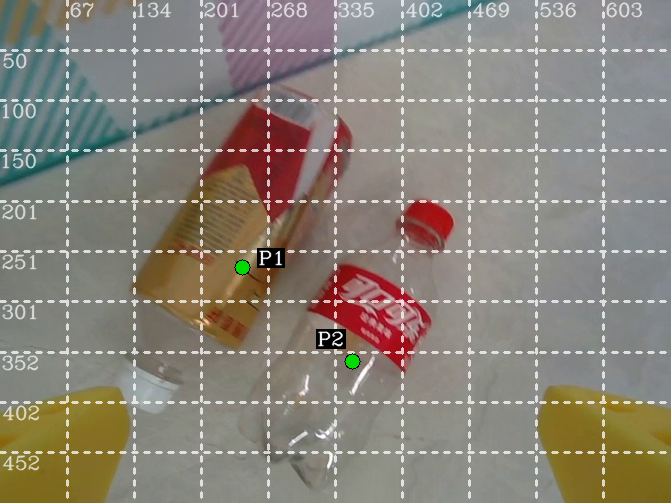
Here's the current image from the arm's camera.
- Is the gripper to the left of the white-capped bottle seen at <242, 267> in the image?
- nope
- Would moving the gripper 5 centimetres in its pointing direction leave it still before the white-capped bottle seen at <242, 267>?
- yep
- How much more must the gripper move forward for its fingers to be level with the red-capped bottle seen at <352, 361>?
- 8.5 centimetres
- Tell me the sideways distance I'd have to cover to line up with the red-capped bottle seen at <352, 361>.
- right 1.0 centimetres
